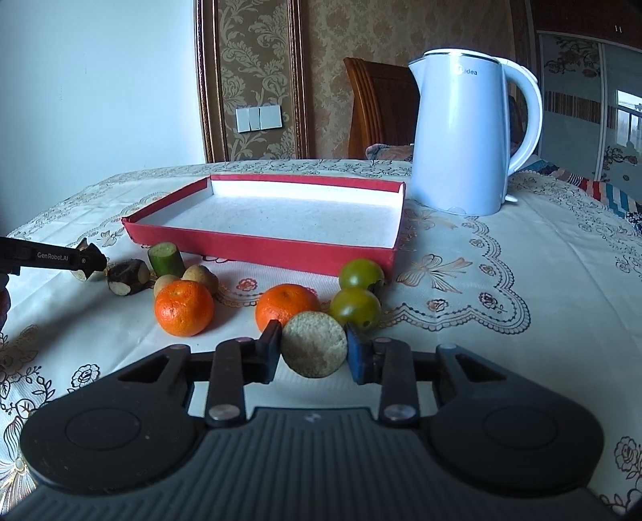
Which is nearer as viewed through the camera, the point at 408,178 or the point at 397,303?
the point at 397,303

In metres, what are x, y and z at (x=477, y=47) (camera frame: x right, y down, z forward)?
(1.161, -1.439, 1.480)

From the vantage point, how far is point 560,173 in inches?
57.28

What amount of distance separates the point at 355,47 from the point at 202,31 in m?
0.692

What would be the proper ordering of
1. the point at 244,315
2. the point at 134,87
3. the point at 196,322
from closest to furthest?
the point at 196,322 < the point at 244,315 < the point at 134,87

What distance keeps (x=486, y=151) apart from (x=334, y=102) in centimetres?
100.0

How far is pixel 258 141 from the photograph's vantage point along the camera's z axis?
3.437 ft

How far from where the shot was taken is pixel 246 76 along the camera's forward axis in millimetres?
920

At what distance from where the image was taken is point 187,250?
0.992 feet

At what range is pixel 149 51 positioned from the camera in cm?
75.2

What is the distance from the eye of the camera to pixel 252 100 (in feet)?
3.190

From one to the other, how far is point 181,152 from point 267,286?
0.918 m

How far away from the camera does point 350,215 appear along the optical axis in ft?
1.190

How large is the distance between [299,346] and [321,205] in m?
0.296

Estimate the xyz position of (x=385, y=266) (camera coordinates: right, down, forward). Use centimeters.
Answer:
(5.9, 1.0, 23.3)

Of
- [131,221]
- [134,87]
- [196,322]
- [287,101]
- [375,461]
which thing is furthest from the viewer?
[287,101]

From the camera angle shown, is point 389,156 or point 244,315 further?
point 389,156

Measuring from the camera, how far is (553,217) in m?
0.353

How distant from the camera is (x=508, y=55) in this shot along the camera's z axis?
167.3 centimetres

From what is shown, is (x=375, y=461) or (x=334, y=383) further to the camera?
(x=334, y=383)

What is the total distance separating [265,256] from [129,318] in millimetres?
133

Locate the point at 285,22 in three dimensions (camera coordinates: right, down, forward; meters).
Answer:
(-0.099, -0.880, 0.886)

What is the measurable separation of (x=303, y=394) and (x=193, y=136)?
1.017 meters
